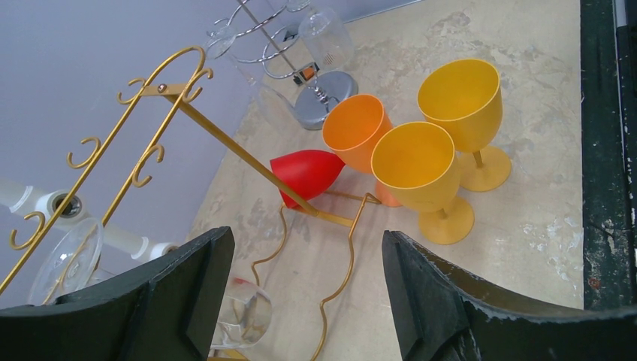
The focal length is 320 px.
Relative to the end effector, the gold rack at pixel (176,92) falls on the left.
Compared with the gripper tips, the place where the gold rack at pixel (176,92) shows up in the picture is higher.
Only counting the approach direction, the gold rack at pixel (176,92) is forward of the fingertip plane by 16.6 centimeters.
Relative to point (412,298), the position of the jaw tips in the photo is higher.
